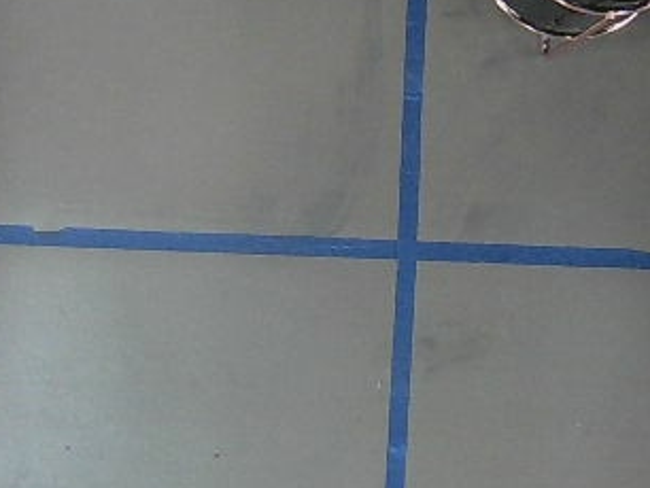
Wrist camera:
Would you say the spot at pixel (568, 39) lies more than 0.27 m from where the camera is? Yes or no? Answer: Yes
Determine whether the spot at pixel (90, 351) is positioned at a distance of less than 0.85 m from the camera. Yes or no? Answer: Yes
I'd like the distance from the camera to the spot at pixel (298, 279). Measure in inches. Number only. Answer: 19.6
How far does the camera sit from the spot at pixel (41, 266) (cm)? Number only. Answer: 49.6
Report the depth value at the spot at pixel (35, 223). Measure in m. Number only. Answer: 0.496
